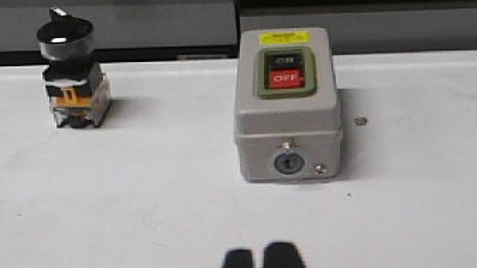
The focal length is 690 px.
The width across the grey control box works out to 2.2 inches.
The distance from the camera to the grey control box is 14.7 inches.
